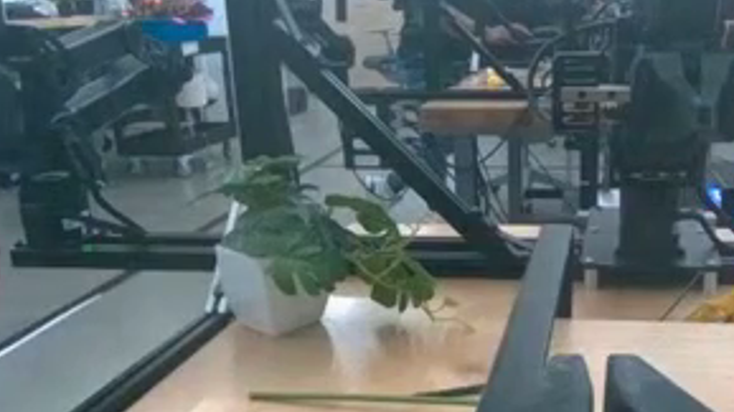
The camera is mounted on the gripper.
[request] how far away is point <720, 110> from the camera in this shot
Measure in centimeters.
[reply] Estimated at 52 cm.
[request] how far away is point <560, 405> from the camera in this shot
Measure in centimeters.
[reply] Estimated at 8 cm.
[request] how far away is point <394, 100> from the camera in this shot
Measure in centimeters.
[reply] Estimated at 214 cm.
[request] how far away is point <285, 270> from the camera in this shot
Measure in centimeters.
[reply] Estimated at 59 cm.
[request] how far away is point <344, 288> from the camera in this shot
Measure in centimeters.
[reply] Estimated at 77 cm.
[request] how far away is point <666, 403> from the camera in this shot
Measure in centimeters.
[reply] Estimated at 8 cm.
